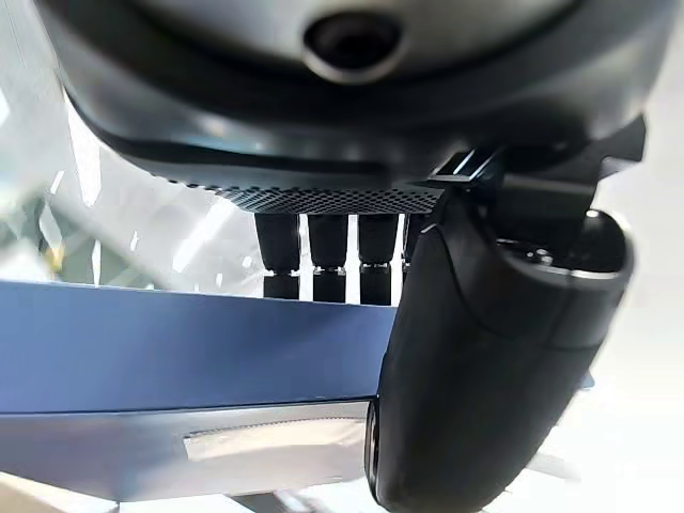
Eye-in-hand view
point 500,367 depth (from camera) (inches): 2
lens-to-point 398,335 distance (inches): 3
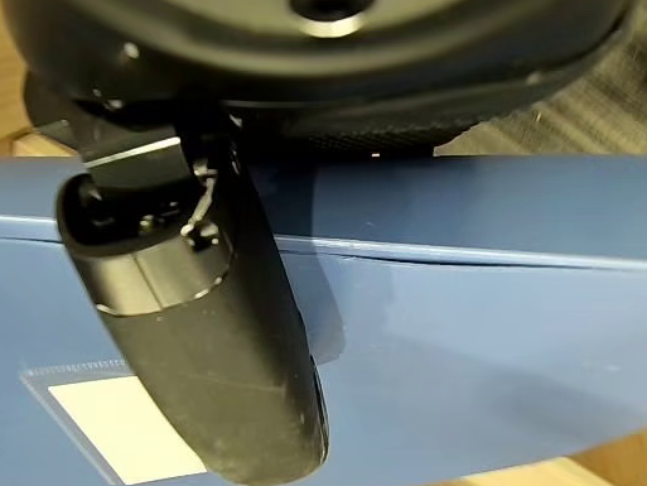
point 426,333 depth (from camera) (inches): 4
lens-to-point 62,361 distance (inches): 4
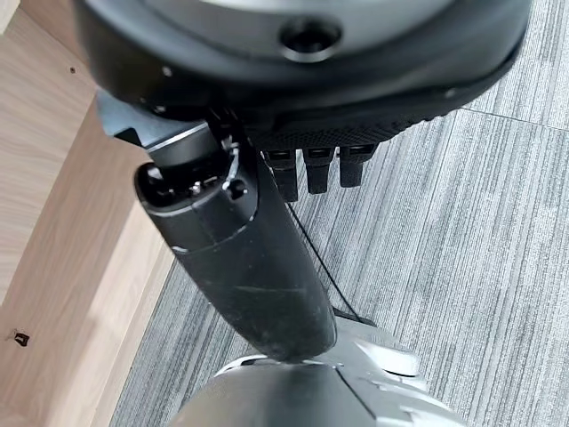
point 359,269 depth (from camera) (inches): 20
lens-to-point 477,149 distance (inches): 20
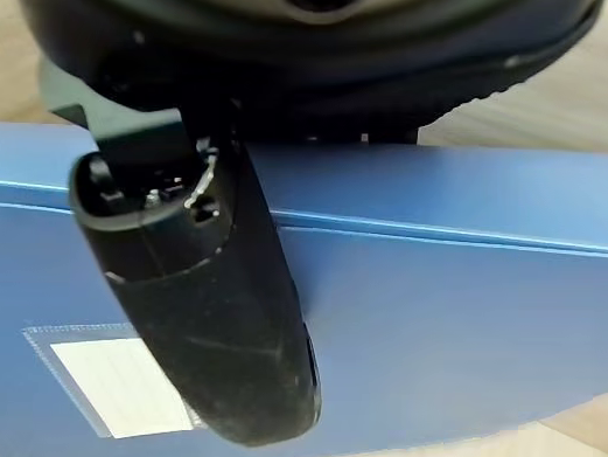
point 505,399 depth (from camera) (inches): 7
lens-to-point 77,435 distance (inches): 6
